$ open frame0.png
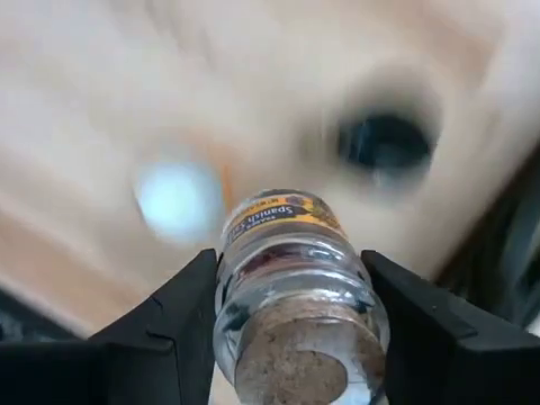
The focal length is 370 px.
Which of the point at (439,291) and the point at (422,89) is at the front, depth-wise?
The point at (439,291) is closest.
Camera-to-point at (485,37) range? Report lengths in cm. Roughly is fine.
Looks like 25 centimeters.
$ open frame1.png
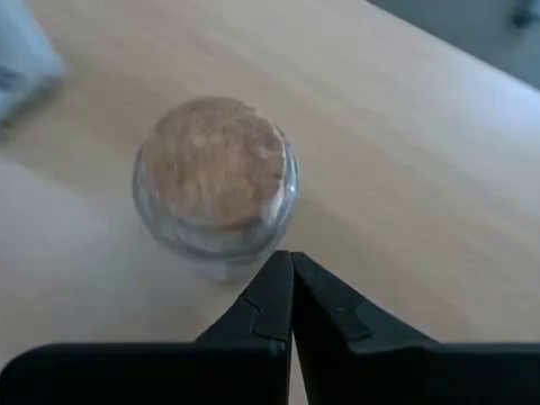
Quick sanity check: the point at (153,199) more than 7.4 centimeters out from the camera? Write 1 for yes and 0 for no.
1
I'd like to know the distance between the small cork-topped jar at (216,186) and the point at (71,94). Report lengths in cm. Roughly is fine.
Approximately 8 centimeters.
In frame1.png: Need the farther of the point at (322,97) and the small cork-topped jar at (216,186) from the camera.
The point at (322,97).
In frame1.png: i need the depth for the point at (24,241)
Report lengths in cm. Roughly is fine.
I'd estimate 12 centimeters.
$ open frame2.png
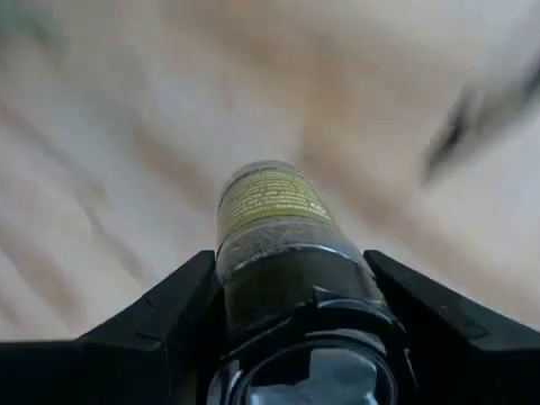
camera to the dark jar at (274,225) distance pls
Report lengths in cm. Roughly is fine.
Roughly 9 centimeters.
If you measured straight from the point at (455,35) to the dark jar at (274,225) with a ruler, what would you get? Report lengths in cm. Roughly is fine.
Estimated: 34 centimeters.
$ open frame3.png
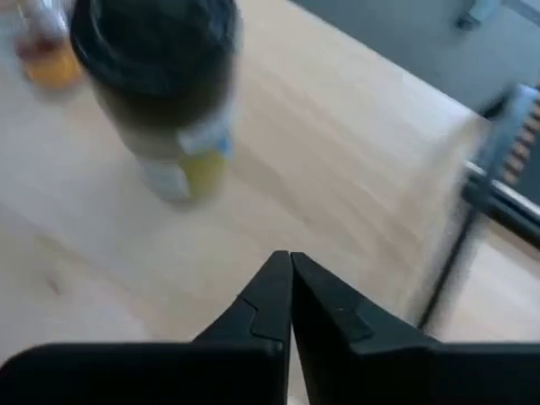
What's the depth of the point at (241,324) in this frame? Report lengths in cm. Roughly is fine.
I'd estimate 6 centimeters.
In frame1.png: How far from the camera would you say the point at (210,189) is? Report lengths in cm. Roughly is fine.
It's 9 centimeters away.
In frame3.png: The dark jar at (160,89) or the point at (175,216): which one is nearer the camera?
Looks like the dark jar at (160,89).
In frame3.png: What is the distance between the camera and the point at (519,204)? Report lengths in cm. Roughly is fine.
The point at (519,204) sits about 38 centimeters away.
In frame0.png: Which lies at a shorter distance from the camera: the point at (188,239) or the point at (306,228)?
Should be the point at (306,228).
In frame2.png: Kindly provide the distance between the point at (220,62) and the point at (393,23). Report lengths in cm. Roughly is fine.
I'd say 17 centimeters.
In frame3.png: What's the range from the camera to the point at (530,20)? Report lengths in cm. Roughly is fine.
Somewhere near 163 centimeters.
